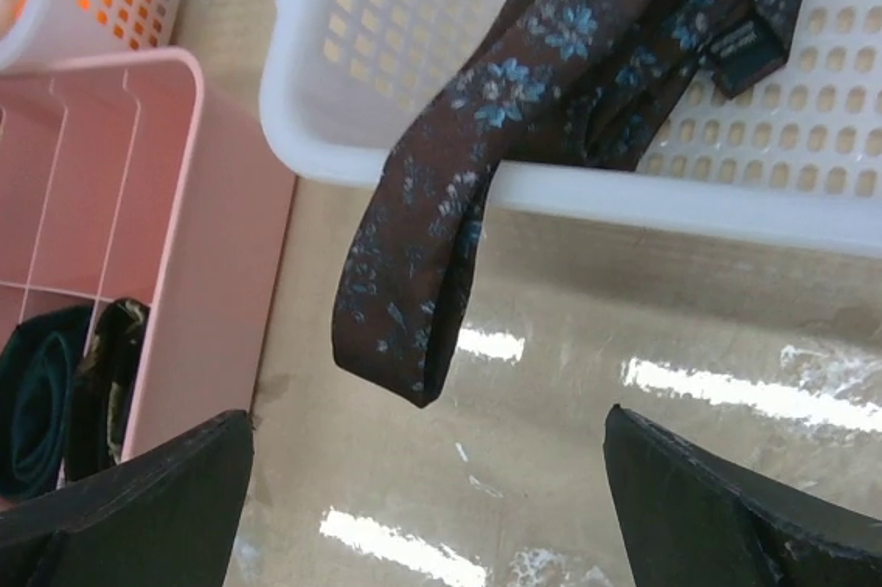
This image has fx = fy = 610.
Input: Along the approach direction, how far must the gripper still advance to reach the pink tray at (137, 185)?
1) 3.6 inches
2) 7.1 inches
3) 1.8 inches
Output: 2)
Input: How far should you strafe to line up with the pink tray?
1) 5.9 inches to the left
2) 5.9 inches to the right
Output: 1)
